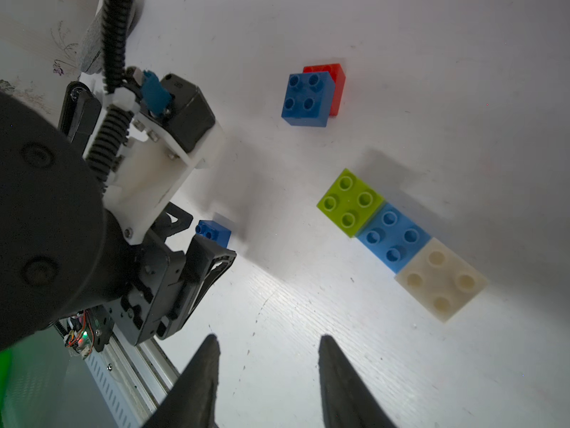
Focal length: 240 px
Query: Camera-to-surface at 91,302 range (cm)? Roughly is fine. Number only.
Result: 13
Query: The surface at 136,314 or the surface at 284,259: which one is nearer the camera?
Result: surface at 136,314
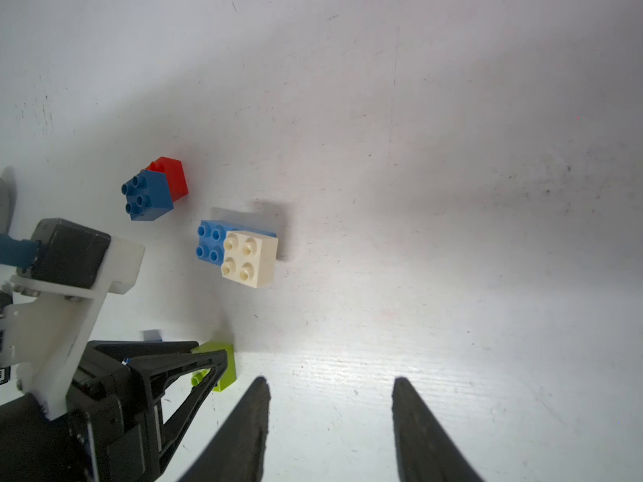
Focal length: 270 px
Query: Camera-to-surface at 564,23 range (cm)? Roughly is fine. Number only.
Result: 14
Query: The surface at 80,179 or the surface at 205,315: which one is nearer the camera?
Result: surface at 205,315
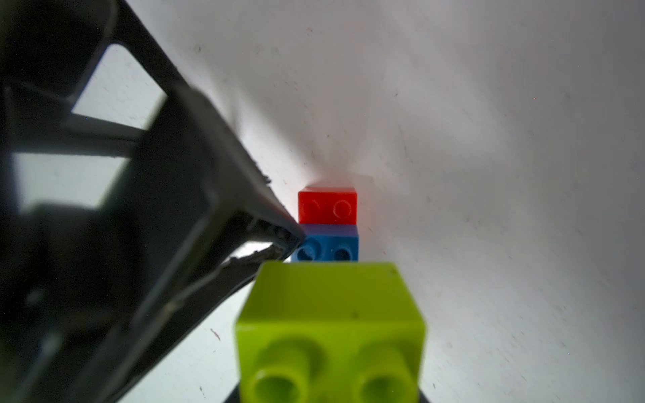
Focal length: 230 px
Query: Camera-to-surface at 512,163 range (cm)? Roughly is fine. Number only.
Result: 12
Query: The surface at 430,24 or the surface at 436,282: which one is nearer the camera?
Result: surface at 430,24
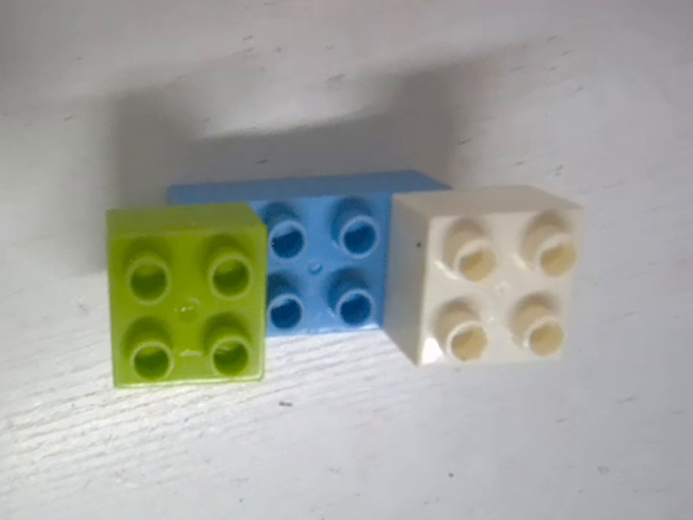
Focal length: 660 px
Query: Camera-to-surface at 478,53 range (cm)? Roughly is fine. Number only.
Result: 17
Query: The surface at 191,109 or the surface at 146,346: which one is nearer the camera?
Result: surface at 146,346
